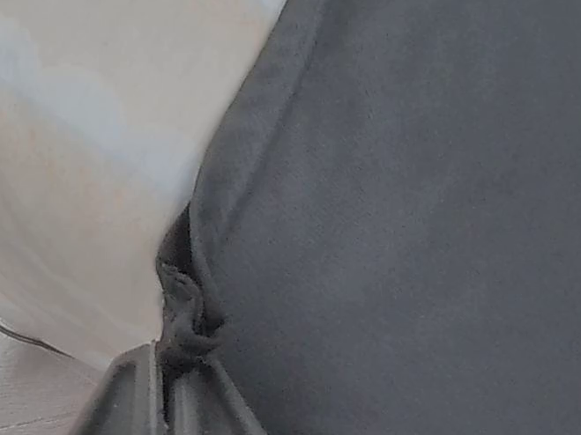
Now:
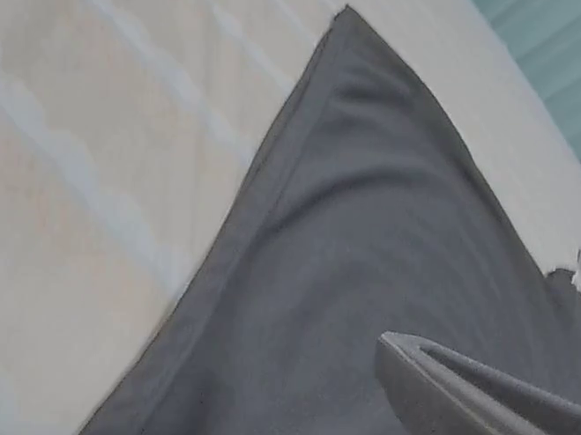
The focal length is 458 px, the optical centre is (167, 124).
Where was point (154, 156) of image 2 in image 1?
out of view
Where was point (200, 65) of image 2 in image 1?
out of view
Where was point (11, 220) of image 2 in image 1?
out of view
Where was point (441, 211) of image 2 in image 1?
out of view
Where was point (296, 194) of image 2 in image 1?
out of view
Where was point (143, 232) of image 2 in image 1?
out of view
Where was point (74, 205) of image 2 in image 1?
out of view
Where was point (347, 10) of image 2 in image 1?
out of view
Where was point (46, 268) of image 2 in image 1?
out of view
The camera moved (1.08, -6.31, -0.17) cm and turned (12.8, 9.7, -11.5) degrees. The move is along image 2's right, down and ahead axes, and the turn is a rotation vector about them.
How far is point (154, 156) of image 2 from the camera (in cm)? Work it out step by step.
In image 1: out of view, so can't triangulate
Depth by eye: about 19.4 cm
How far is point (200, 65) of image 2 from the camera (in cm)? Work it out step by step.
In image 1: out of view, so can't triangulate
Depth by eye: about 24.2 cm
